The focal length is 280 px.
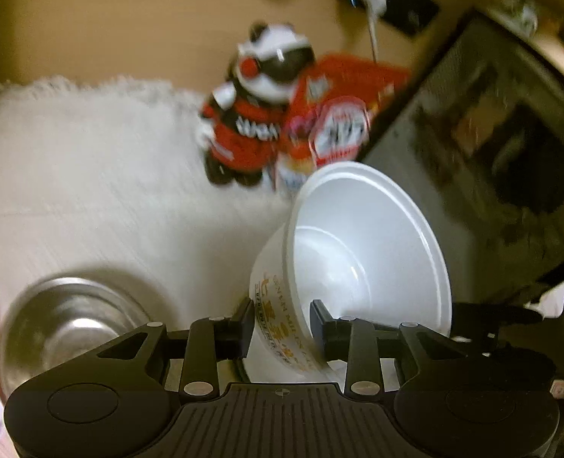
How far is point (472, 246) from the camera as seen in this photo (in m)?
0.32

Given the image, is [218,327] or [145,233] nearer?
[218,327]

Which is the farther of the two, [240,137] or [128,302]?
[240,137]

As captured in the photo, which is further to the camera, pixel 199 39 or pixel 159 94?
pixel 159 94

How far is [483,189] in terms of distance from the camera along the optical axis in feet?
1.02

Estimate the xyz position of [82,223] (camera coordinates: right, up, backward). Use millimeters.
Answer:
(-253, 8, -294)

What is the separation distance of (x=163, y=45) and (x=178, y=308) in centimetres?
34.4

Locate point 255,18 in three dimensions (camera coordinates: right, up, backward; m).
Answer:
(-0.037, 0.289, -0.308)

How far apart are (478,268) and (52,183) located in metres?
0.58

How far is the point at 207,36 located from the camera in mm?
315

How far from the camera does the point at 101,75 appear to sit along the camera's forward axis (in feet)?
0.99

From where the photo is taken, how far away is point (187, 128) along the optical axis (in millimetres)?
401

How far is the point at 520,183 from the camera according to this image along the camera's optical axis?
0.26m

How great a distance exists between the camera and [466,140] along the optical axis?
0.33 metres

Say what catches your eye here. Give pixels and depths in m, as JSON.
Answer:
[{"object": "white cloth", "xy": [91, 177], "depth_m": 0.314}, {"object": "grey box-like appliance", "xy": [489, 158], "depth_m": 0.297}, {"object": "white foam bowl", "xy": [360, 253], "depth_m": 0.195}, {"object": "steel bowl", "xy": [69, 325], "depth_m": 0.215}]

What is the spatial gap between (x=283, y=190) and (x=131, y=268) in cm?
24.2

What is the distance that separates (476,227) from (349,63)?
26.8 cm

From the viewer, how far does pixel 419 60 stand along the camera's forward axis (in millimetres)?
410
